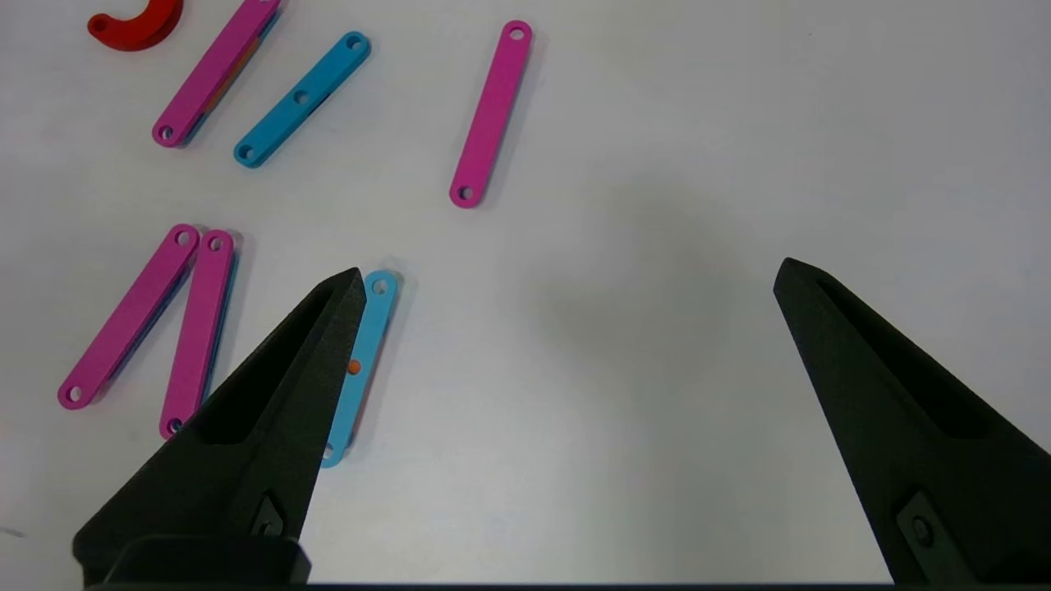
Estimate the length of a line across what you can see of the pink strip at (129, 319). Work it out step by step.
Real size ≈ 13.0 cm
Opposite edges: (68, 408), (194, 228)
Apparent size = √((194 − 68)² + (408 − 228)²) = 220 px
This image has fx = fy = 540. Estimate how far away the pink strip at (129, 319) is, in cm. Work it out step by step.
Depth = focal length × real size ÷ apparent size = 540 × 13.0 ÷ 220 = 31.9 cm
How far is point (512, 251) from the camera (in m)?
0.335
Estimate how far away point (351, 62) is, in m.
0.352
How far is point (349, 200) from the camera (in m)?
0.345
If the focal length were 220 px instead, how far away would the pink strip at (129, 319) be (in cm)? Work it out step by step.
Depth = focal length × real size ÷ apparent size = 220 × 13.0 ÷ 220 = 13.0 cm
